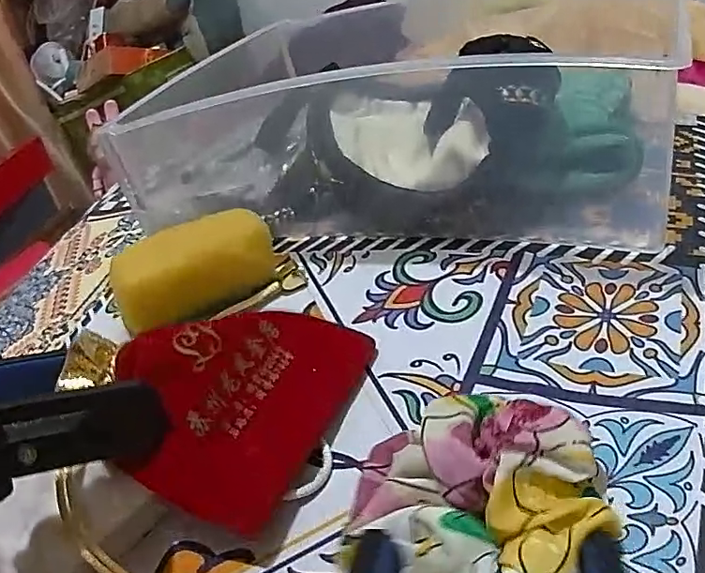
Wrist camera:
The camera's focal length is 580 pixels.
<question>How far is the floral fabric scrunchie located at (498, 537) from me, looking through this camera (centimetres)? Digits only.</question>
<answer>10.0</answer>
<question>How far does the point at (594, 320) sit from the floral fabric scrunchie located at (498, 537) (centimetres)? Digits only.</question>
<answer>9.3</answer>
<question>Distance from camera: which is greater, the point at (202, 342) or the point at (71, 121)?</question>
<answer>point at (71, 121)</answer>
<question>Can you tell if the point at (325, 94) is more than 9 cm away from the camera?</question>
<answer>Yep</answer>
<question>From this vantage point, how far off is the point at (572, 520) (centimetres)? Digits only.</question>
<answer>9.9</answer>
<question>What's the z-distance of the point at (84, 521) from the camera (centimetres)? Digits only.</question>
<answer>13.7</answer>
